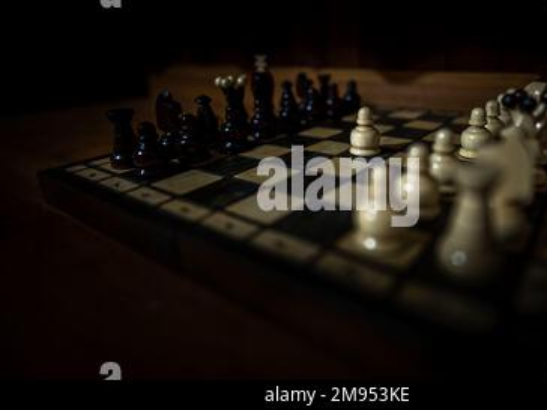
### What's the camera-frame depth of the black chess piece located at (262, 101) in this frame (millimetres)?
Somewhere near 433 mm.

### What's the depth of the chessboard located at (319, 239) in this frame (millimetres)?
Somewhere near 251 mm.

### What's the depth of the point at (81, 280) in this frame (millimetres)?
Somewhere near 271 mm.

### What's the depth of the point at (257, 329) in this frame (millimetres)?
Somewhere near 236 mm.

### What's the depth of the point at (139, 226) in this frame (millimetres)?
Somewhere near 283 mm.

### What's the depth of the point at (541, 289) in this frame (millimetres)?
Somewhere near 210 mm.

